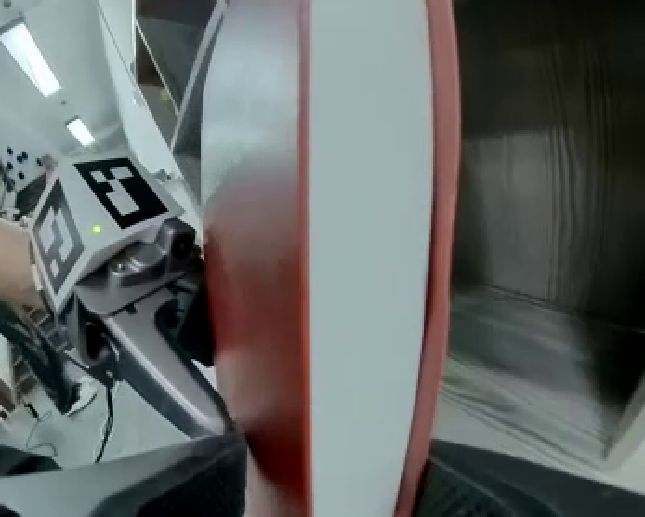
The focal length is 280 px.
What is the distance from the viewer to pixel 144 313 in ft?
0.500

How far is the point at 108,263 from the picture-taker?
0.480 feet

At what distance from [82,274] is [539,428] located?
0.307 m

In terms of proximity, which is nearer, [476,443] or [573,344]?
[476,443]

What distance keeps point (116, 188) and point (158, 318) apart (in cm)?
8.7

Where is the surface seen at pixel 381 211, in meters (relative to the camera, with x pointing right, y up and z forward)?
(0.011, 0.009, 0.053)

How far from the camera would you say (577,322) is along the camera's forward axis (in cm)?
20.7

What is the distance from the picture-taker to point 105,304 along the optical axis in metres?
0.135

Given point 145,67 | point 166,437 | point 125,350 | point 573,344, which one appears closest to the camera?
point 125,350

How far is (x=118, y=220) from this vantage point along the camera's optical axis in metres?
0.147

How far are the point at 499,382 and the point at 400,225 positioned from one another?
0.704 ft

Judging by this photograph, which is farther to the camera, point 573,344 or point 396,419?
point 573,344

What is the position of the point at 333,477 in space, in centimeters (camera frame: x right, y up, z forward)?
(0.3, -5.0, 5.3)

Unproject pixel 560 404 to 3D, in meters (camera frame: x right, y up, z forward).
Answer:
(0.175, -0.100, 0.150)

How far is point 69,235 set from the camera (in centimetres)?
12.6

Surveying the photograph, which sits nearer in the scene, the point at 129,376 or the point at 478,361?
the point at 129,376

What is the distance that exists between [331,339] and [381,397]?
1.8 cm

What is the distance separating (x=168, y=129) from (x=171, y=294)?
70.9cm

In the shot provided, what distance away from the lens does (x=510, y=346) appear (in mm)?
217

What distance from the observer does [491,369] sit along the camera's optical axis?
0.673 feet

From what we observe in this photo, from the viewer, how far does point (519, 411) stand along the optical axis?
162 mm

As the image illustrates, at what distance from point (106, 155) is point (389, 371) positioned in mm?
220

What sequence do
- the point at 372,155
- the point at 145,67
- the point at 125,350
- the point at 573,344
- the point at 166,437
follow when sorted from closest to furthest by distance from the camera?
the point at 372,155
the point at 125,350
the point at 573,344
the point at 166,437
the point at 145,67
